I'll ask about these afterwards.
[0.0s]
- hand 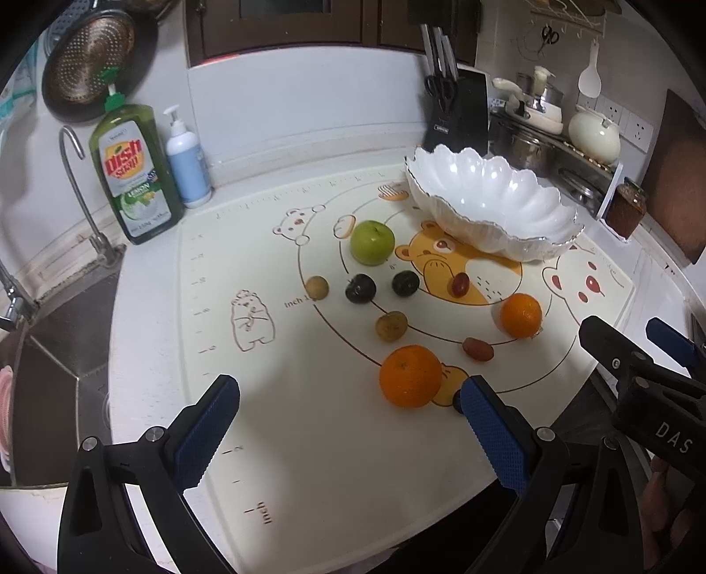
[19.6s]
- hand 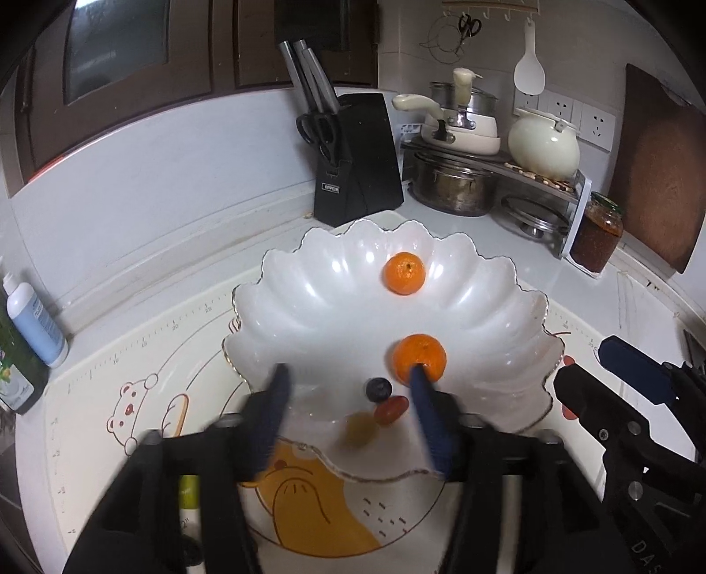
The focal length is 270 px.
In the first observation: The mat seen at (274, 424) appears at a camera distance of 19.1 centimeters.
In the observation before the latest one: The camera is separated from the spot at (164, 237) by 35.3 centimeters.
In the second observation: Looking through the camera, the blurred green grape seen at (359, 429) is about 19.0 centimeters away.
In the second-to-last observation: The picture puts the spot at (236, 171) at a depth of 44.6 centimeters.
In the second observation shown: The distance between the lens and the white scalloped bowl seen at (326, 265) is 30.8 centimeters.
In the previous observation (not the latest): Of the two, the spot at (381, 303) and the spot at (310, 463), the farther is the spot at (381, 303).
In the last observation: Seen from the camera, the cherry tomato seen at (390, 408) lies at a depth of 19.3 centimeters.
